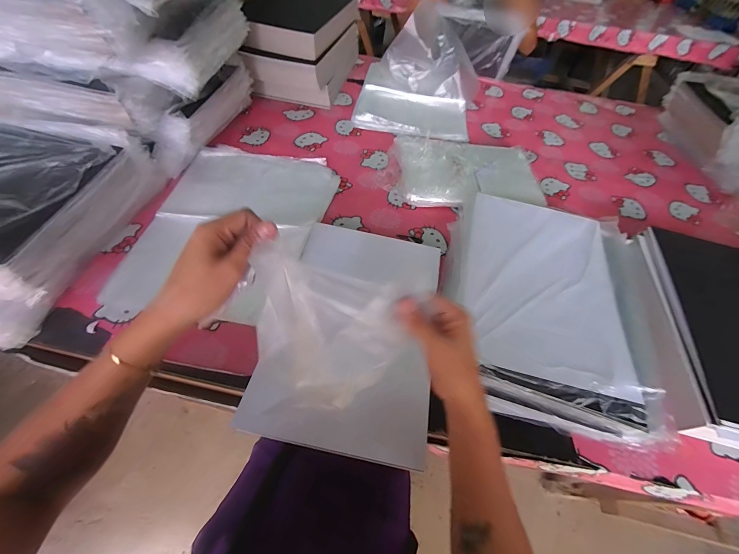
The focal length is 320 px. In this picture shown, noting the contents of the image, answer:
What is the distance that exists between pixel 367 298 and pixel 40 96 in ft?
2.501

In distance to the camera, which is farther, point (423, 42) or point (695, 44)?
point (695, 44)

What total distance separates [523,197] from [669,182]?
51.8 cm

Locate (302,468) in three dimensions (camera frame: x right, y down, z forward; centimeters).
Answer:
(-11.7, 33.5, 55.8)

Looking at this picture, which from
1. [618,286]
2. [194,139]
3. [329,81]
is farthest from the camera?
[329,81]

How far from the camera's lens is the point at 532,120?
1.027 metres

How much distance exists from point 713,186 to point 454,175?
768mm

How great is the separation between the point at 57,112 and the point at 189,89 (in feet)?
0.832

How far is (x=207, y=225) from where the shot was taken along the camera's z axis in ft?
0.944

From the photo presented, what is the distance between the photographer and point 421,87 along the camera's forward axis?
3.445 feet

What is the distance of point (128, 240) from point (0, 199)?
17.6 cm

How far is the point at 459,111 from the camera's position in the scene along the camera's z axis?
1.000m

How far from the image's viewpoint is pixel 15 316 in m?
0.452

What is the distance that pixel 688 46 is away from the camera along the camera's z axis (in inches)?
72.43

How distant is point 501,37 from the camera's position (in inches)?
41.53

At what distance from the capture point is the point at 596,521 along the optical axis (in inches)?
45.48

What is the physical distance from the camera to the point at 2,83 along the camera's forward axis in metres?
0.583

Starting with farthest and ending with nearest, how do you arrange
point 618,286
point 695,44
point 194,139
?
point 695,44
point 194,139
point 618,286

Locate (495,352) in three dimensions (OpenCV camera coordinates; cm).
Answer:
(18.9, 11.3, 47.5)

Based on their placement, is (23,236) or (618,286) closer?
(23,236)

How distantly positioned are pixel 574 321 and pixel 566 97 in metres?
1.058

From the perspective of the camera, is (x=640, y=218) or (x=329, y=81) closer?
(x=640, y=218)

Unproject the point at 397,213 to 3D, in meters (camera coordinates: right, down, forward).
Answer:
(0.063, -0.143, 0.712)
